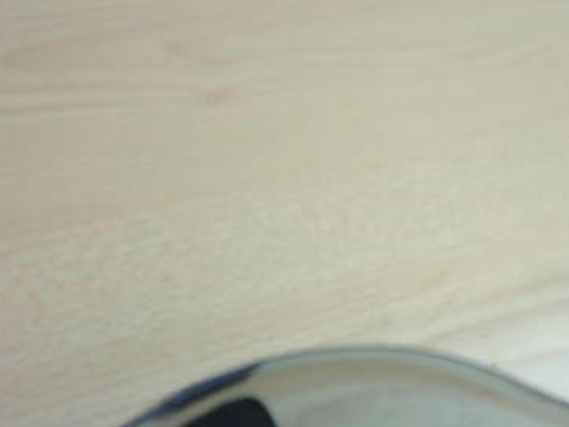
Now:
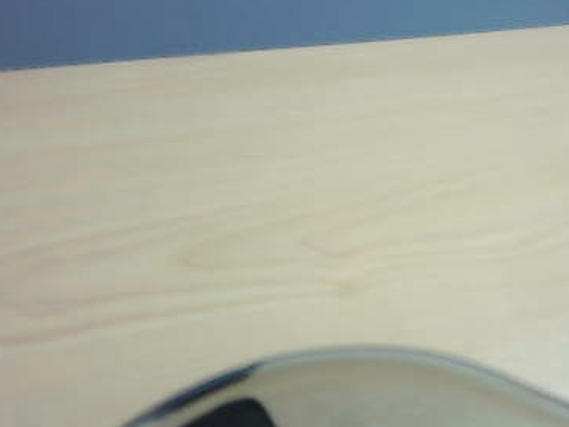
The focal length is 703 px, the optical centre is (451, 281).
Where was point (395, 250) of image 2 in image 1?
[290, 61]
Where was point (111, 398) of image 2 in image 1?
out of view
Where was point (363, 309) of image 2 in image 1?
[235, 120]
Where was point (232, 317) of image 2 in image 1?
[57, 122]
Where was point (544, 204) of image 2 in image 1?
[489, 22]
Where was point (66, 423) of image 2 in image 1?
out of view
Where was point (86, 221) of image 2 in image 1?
out of view
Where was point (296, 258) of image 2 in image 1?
[158, 64]
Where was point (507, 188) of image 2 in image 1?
[445, 5]
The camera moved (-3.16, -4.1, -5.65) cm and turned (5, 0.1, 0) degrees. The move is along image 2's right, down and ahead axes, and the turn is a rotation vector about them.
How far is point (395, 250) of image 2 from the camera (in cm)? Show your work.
Match in image 1: (290, 61)
Lens distortion: small
Corrected for the turn = (290, 61) rotated by (-5, -0.1, 0) degrees = (292, 127)
Shift in y = 127 - 250 = -123 px
Pixels from centre = 127 - 281 = -154 px
Depth = (focal length · move down - pixels from centre · move ahead) / shift = (703 · (-4.1) - (-154) · (-5.65)) / (-123) = (-2882.3 - 870.1) / (-123) = -3752.4 / (-123) = 30.5 cm
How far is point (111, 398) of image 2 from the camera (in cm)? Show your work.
Match in image 1: out of view, so can't triangulate
Depth ≈ 22.8 cm
